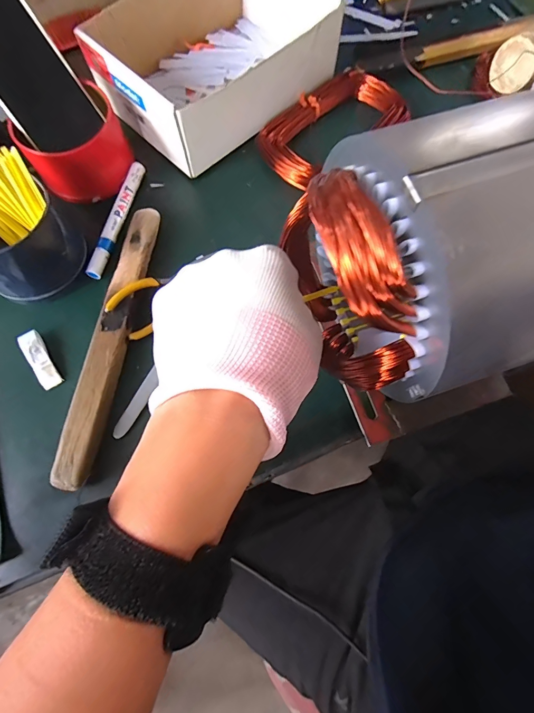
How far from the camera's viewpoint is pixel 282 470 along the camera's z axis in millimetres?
316

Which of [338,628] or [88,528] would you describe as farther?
[338,628]

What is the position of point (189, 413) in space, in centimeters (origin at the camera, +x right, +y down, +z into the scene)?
(-3.3, 2.4, 15.0)

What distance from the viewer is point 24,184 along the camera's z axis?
320 mm

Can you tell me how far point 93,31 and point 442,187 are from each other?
45.2 centimetres

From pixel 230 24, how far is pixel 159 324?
523 mm

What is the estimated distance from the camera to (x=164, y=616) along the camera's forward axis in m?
0.12

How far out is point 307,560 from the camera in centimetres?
40.9

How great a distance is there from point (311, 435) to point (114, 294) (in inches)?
9.00

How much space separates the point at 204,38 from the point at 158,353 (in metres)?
0.49

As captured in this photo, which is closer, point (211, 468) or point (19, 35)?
point (211, 468)

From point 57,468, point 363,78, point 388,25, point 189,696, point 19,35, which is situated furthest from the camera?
point 189,696

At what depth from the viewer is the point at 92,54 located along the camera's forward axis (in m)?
0.37

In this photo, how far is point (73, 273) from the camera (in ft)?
1.16

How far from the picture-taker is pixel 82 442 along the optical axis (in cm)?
29.8

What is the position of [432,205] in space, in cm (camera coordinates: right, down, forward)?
(6.8, -6.3, 14.6)

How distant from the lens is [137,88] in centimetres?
35.3

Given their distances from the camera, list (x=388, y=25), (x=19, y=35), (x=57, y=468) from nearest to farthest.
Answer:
1. (x=57, y=468)
2. (x=19, y=35)
3. (x=388, y=25)

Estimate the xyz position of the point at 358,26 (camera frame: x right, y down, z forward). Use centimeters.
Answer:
(12.8, -46.4, 49.7)

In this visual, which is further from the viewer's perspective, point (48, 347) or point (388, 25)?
point (388, 25)

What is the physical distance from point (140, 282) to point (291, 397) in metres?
0.24

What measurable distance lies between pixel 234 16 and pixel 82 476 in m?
0.60

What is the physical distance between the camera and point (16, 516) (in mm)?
297
